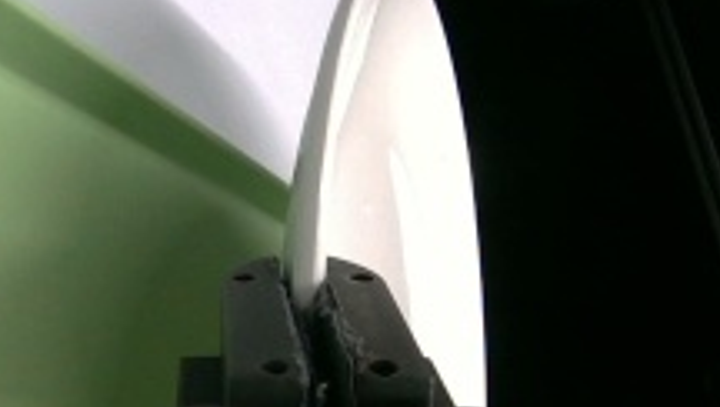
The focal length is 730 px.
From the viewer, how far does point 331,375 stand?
0.287 feet

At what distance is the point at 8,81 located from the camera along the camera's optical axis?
0.459 ft

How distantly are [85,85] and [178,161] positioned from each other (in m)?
0.047

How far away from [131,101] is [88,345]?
0.200 ft

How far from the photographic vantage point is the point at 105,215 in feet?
0.533

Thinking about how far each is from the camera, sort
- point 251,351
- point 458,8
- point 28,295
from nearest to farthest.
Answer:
point 251,351, point 28,295, point 458,8

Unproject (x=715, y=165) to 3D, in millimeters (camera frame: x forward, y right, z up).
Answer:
(1418, 618, 62)

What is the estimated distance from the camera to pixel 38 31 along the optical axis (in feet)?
0.457

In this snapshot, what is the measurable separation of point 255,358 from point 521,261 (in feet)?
4.868

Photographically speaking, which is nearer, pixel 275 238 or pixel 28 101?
pixel 28 101

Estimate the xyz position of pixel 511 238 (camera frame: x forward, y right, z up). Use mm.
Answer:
(1546, 300, -75)

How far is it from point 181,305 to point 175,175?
0.037 metres

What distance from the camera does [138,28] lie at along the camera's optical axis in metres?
0.212

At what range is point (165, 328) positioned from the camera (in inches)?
6.87

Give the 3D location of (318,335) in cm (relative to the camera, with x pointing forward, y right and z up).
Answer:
(9.8, -0.6, -1.8)

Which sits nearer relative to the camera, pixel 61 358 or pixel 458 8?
pixel 61 358

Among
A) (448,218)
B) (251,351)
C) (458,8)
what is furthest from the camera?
(458,8)

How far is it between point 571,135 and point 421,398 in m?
1.553

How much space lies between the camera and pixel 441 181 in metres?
0.252

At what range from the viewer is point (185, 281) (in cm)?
19.0

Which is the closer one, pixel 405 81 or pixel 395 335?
pixel 395 335

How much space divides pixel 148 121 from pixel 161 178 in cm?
1.8

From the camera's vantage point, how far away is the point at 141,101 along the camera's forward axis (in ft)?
0.570
